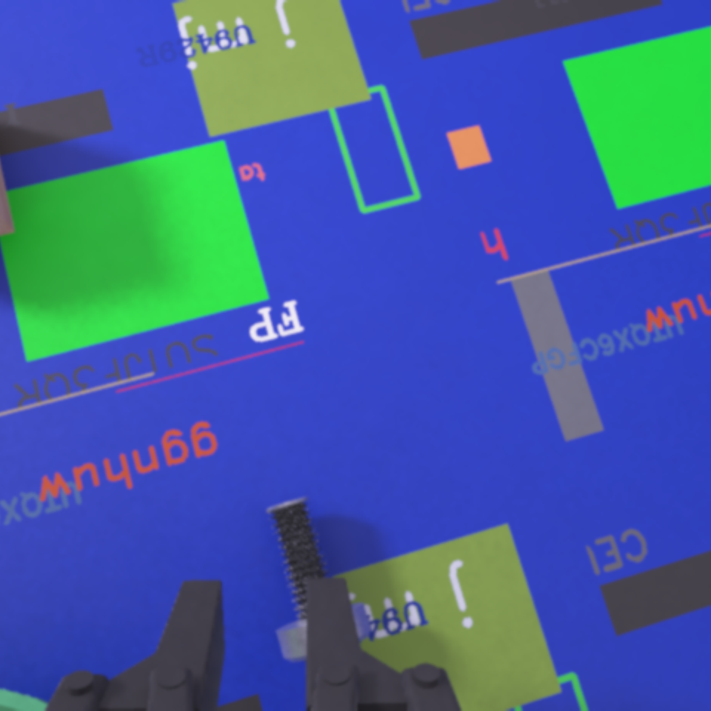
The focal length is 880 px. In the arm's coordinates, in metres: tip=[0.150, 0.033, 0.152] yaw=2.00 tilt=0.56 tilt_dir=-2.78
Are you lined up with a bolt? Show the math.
Bolt: pixel (302, 569)
Where the gripper would land: (268, 601)
Offset right in the picture ≈ 0.009 m
Offset up in the picture ≈ 0.008 m
Picture right, in the arm's axes = (cos(yaw), sin(yaw)) = (cos(2.00), sin(2.00)) = (-0.416, 0.909)
Picture up, in the arm's axes = (-sin(yaw), cos(yaw)) = (-0.909, -0.416)
Move = offset right × picture right + offset up × picture up = 0.009 × (-0.416, 0.909) + 0.008 × (-0.909, -0.416) = (-0.011, 0.005) m
Target = tip + move = (0.150, 0.033) + (-0.011, 0.005) = (0.139, 0.038) m
Distance to move = √((-0.011)² + 0.005²) = 0.012 m
Lined up (within 0.02 m)? 0.012 < 0.02, so yes
